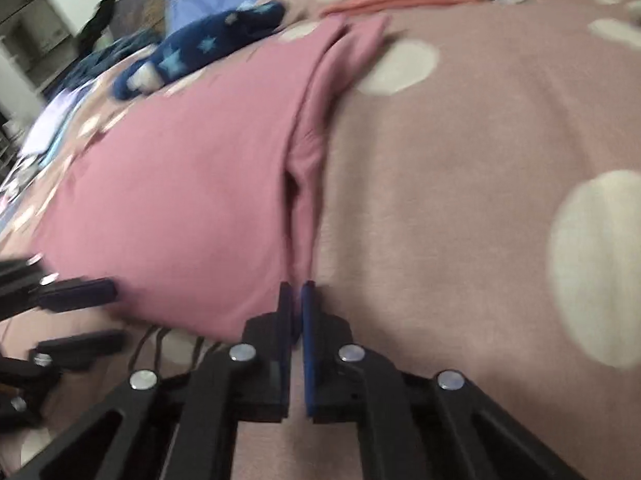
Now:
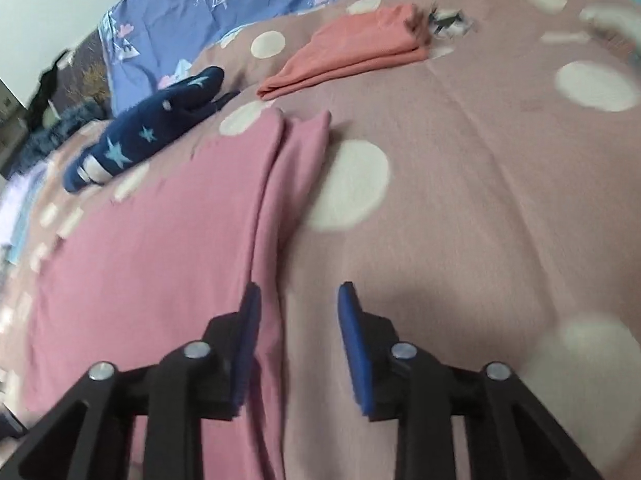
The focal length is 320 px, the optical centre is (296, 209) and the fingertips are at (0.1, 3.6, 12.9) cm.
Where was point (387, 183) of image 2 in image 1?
[434, 67]
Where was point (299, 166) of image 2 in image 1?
[354, 51]
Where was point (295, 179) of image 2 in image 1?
[349, 58]
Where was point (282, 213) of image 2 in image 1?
[334, 81]
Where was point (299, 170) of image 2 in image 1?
[354, 53]
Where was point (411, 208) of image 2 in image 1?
[454, 82]
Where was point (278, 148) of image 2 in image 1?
[337, 38]
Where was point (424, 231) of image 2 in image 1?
[464, 97]
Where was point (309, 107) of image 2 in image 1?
[368, 19]
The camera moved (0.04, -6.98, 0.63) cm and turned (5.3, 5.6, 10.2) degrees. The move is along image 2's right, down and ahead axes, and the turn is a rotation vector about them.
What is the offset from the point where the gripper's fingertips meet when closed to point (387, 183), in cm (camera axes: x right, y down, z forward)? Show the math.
Same point in image 1: (434, 67)
Lens distortion: too large to triangulate
Depth by eye ≈ 18.1 cm
Right of the camera ≈ 5.3 cm
Down from the camera ≈ -1.5 cm
From the fingertips = (right, down, depth) - fingertips = (5.3, -1.5, 18.1) - (0.1, 3.6, 12.9) = (5.2, -5.1, 5.2) cm
If I closed now, would that point be between the fingertips? no
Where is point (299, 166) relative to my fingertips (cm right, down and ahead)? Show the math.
Same point in image 1: (354, 51)
Lens distortion: too large to triangulate
Depth by eye ≈ 21.5 cm
Right of the camera = (x - centre x) × depth / focal length = (299 - 296) × 21.5 / 320 = 0.2 cm
Down from the camera = (y - centre y) × depth / focal length = (166 - 209) × 21.5 / 320 = -2.9 cm
From the fingertips = (right, down, depth) - fingertips = (0.2, -2.9, 21.5) - (0.1, 3.6, 12.9) = (0.1, -6.5, 8.6) cm
If I closed now, would that point be between the fingertips? no
